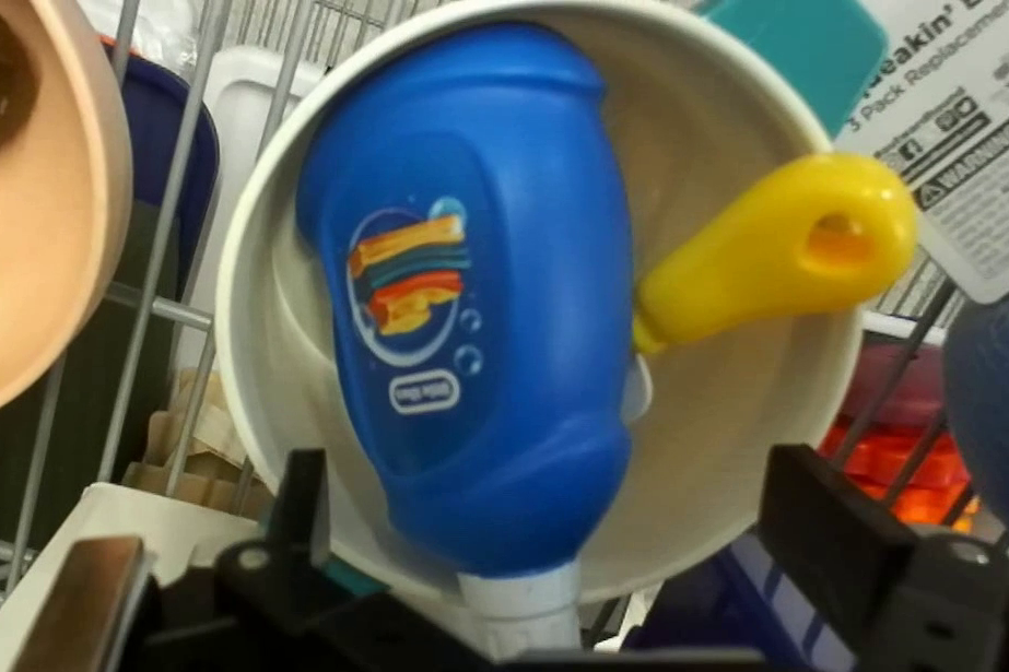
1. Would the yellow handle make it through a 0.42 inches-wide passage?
no
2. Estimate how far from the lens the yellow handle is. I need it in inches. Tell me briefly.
5.5 inches or so.
